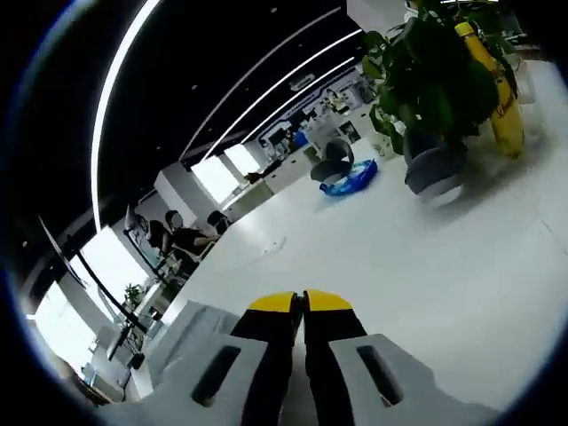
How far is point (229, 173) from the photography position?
5.660 m

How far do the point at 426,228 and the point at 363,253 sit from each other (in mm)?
101

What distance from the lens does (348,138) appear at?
2433 mm

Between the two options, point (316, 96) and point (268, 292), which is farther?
point (316, 96)

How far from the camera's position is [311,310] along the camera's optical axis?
0.081 m

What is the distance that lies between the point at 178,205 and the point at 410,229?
15.888ft

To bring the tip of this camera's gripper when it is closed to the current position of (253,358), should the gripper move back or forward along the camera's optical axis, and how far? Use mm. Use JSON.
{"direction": "back", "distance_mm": 81}

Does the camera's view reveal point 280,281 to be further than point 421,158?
Yes

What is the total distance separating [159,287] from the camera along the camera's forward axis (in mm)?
1715

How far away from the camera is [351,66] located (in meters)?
4.818

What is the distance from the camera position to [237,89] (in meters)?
3.578

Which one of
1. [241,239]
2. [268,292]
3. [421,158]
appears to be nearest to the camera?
[421,158]

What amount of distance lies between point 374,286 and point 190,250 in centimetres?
244.9

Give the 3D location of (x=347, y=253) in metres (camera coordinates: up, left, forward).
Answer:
(-0.074, -0.085, 0.287)

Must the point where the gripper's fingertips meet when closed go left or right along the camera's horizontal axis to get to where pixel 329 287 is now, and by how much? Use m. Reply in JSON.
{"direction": "right", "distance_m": 0.039}

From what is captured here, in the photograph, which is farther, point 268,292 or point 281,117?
point 281,117

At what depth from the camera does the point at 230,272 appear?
1.821 feet

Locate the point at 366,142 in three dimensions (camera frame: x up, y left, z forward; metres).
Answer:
(0.280, -0.309, 0.739)

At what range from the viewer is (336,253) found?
1.003ft

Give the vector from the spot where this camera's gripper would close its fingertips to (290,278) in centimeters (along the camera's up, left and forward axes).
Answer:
(-7.7, 1.9, 20.5)

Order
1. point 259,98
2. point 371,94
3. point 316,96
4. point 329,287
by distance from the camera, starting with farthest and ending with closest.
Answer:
1. point 316,96
2. point 259,98
3. point 371,94
4. point 329,287

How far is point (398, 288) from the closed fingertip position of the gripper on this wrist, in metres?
0.120

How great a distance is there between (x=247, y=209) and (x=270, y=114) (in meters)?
4.036

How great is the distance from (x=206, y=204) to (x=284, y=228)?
441.5 cm

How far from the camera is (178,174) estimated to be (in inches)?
161.49

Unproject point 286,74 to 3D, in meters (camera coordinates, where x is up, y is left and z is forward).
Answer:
(3.619, 0.230, 4.223)

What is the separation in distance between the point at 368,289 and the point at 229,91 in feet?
14.094
